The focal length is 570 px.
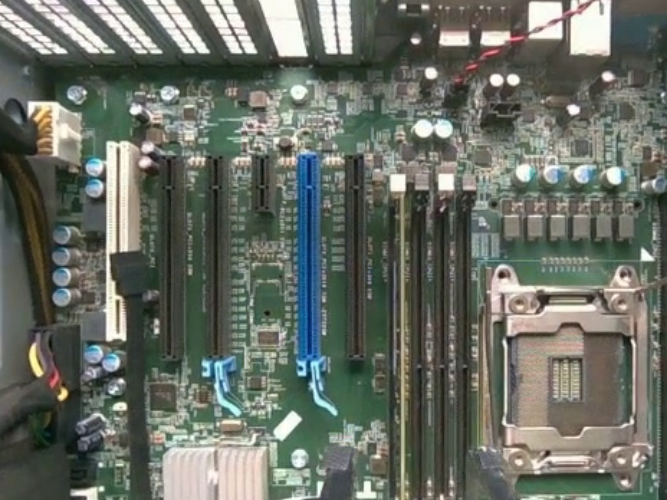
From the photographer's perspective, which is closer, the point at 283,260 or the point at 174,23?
the point at 174,23

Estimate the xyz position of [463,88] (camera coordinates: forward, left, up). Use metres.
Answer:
(0.243, -0.056, 0.069)

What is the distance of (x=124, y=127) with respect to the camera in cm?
26.7

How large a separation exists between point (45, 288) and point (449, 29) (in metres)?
0.211

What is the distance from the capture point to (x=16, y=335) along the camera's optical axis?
24.9cm

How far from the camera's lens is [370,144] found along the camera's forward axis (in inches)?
10.27

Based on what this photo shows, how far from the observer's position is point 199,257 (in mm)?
263

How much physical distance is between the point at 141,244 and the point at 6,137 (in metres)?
0.072

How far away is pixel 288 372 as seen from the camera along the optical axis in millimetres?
258

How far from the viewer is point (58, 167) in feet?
0.878

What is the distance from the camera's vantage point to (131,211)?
255 mm

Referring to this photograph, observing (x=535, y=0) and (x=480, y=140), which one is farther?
(x=480, y=140)

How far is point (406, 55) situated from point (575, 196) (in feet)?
0.333

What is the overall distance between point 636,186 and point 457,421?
0.137 meters

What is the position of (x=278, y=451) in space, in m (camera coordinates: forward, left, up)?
(0.256, 0.025, -0.092)

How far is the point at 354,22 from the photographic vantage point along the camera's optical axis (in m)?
0.220

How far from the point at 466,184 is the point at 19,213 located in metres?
0.190

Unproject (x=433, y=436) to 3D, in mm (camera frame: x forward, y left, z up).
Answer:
(250, -45, -84)

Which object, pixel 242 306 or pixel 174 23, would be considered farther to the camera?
pixel 242 306

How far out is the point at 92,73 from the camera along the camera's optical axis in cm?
26.8

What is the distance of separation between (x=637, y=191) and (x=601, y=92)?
49 millimetres
